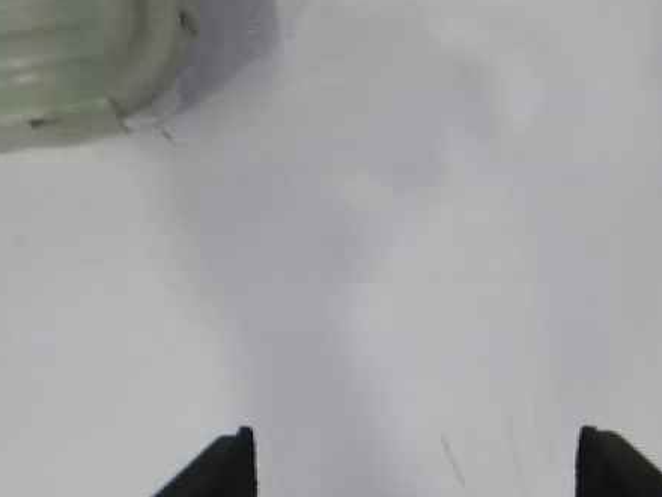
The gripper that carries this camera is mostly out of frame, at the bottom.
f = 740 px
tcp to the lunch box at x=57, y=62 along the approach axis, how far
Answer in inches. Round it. 7 inches
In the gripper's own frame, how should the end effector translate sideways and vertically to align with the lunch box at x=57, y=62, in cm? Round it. Left 12 centimeters and up 5 centimeters
